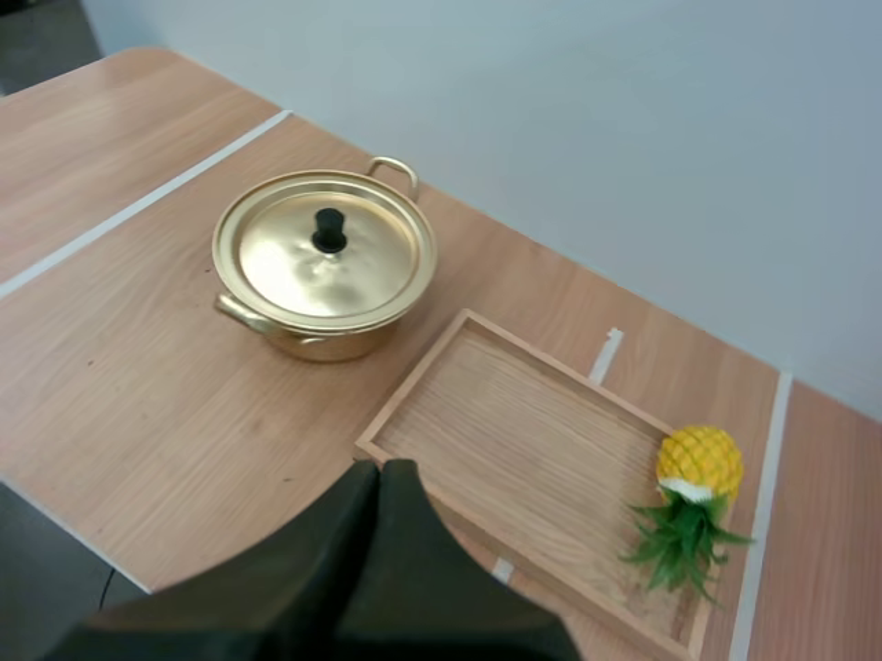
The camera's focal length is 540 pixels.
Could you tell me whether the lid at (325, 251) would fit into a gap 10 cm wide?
No.

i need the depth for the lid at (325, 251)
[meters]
Approx. 0.405 m.

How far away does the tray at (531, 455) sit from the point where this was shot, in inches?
Approx. 16.2 in.

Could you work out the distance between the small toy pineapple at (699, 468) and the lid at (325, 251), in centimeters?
Approx. 31.0 cm.

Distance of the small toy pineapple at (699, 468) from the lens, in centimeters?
Approx. 36.6 cm.

